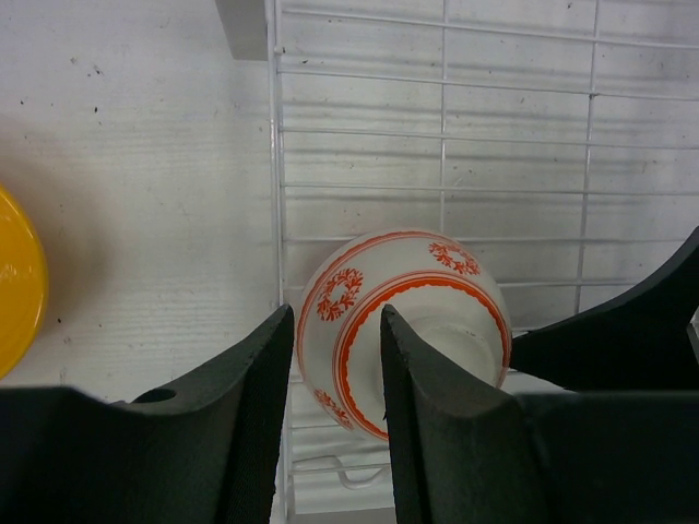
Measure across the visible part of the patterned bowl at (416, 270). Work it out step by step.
Actual size ≈ 9.0 cm
Opposite edges: (302, 373), (493, 280)
Size in the image = √((493 - 302)² + (373 - 280)²) = 212 px
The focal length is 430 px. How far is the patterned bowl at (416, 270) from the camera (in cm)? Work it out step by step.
Distance = focal length × actual size / size in the image = 430 × 9.0 / 212 = 18.3 cm
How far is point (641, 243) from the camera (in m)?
0.294
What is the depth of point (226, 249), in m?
0.251
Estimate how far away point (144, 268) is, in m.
0.246
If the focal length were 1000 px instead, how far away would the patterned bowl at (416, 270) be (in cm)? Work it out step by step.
Distance = focal length × actual size / size in the image = 1000 × 9.0 / 212 = 42.5 cm
